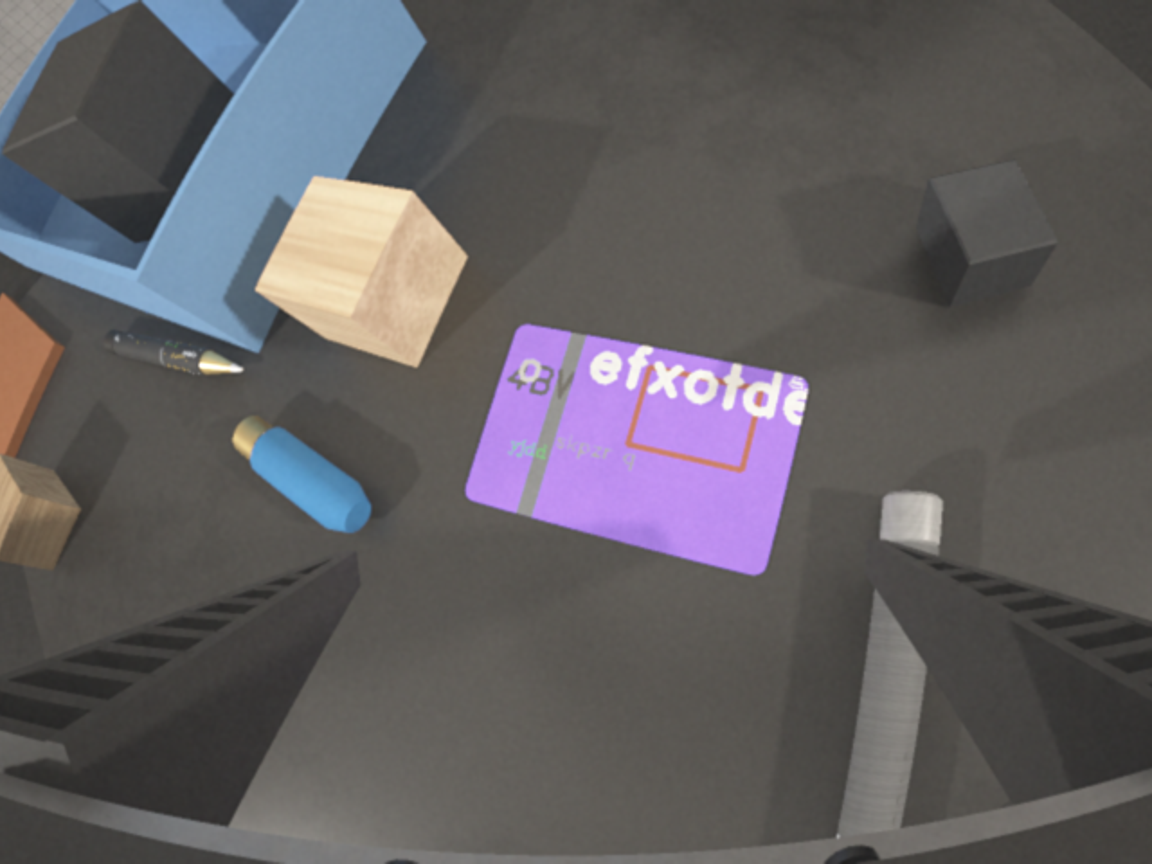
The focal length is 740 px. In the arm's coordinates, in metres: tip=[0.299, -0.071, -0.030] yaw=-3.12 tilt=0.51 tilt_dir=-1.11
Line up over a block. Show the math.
Block: pixel (119, 119)
Spot straight below the gripper: (652, 582)
Gap right in the picture ≈ -0.167 m
Gap up in the picture ≈ 0.149 m
Picture right, in the arm's axes = (cos(yaw), sin(yaw)) = (cos(-3.12), sin(-3.12)) = (-1.000, -0.022)
Picture up, in the arm's axes = (-sin(yaw), cos(yaw)) = (0.022, -1.000)
Move = gap right × picture right + gap up × picture up = -0.167 × (-1.000, -0.022) + 0.149 × (0.022, -1.000) = (0.170, -0.145) m
New position = tip + move = (0.299, -0.071) + (0.170, -0.145) = (0.469, -0.216) m
Distance to move = √(0.170² + (-0.145)²) = 0.223 m
Lined up to begin with (within 0.02 m)? 0.223 ≥ 0.02, so no
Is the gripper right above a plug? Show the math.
Plug: pixel (303, 476)
Spot straight below the gripper: (652, 582)
Gap right in the picture ≈ -0.099 m
Gap up in the picture ≈ 0.031 m
Picture right, in the arm's axes = (cos(yaw), sin(yaw)) = (cos(-3.12), sin(-3.12)) = (-1.000, -0.022)
Picture up, in the arm's axes = (-sin(yaw), cos(yaw)) = (0.022, -1.000)
Move = gap right × picture right + gap up × picture up = -0.099 × (-1.000, -0.022) + 0.031 × (0.022, -1.000) = (0.100, -0.029) m
New position = tip + move = (0.299, -0.071) + (0.100, -0.029) = (0.399, -0.100) m
Distance to move = √(0.100² + (-0.029)²) = 0.104 m
Lined up (within 0.02 m)? 0.104 ≥ 0.02, so no
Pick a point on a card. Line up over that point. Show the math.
Card: pixel (641, 445)
Spot straight below the gripper: (652, 582)
Gap right in the picture ≈ -0.001 m
Gap up in the picture ≈ 0.037 m
Picture right, in the arm's axes = (cos(yaw), sin(yaw)) = (cos(-3.12), sin(-3.12)) = (-1.000, -0.022)
Picture up, in the arm's axes = (-sin(yaw), cos(yaw)) = (0.022, -1.000)
Move = gap right × picture right + gap up × picture up = -0.001 × (-1.000, -0.022) + 0.037 × (0.022, -1.000) = (0.002, -0.037) m
New position = tip + move = (0.299, -0.071) + (0.002, -0.037) = (0.301, -0.108) m
Distance to move = √(0.002² + (-0.037)²) = 0.037 m
Lined up to begin with (within 0.02 m)? 0.037 ≥ 0.02, so no
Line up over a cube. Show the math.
Cube: pixel (364, 267)
Spot straight below the gripper: (652, 582)
Gap right in the picture ≈ -0.068 m
Gap up in the picture ≈ 0.081 m
Picture right, in the arm's axes = (cos(yaw), sin(yaw)) = (cos(-3.12), sin(-3.12)) = (-1.000, -0.022)
Picture up, in the arm's axes = (-sin(yaw), cos(yaw)) = (0.022, -1.000)
Move = gap right × picture right + gap up × picture up = -0.068 × (-1.000, -0.022) + 0.081 × (0.022, -1.000) = (0.070, -0.080) m
New position = tip + move = (0.299, -0.071) + (0.070, -0.080) = (0.369, -0.151) m
Distance to move = √(0.070² + (-0.080)²) = 0.106 m
Lined up to begin with (within 0.02 m)? 0.106 ≥ 0.02, so no
